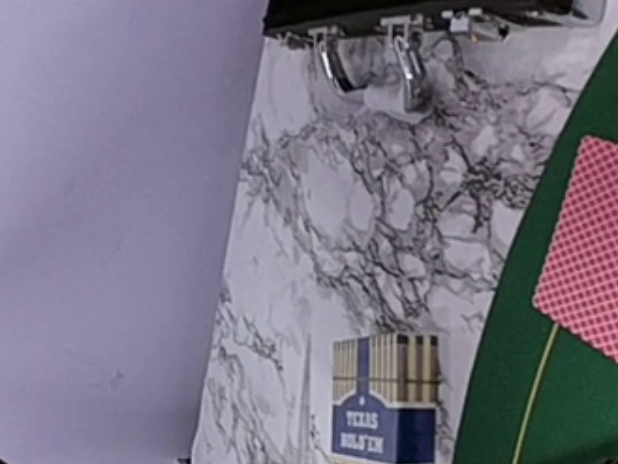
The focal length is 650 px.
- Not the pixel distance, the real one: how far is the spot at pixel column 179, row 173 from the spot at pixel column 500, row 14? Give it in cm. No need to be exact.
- Approximately 44 cm
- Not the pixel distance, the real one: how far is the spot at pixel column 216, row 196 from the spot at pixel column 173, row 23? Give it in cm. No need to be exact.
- Approximately 17 cm
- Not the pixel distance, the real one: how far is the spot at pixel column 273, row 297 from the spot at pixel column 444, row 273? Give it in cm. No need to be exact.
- Approximately 21 cm
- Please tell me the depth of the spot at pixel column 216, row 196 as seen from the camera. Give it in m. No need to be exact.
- Approximately 0.63 m
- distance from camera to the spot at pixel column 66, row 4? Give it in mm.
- Approximately 535 mm
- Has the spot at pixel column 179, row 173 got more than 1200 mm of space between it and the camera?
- No
